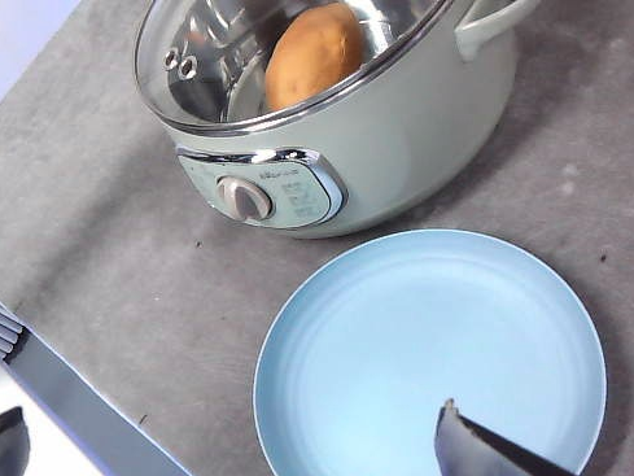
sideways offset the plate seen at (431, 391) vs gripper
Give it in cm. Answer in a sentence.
The left/right gap between the gripper fingers and the plate seen at (431, 391) measures 12.0 cm to the right.
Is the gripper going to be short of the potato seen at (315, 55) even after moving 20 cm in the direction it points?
Yes
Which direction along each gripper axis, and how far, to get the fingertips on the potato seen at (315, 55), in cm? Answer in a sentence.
Move 5.5 cm to the right, 8.9 cm up and 30.9 cm forward.
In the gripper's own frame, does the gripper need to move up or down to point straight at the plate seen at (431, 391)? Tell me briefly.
Shift down.
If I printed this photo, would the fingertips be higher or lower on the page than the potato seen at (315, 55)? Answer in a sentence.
In the photo, the fingertips appear lower than the potato seen at (315, 55).
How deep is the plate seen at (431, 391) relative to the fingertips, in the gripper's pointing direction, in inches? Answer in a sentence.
For the fingertips to be even with the plate seen at (431, 391), the arm must advance 7.8 in.
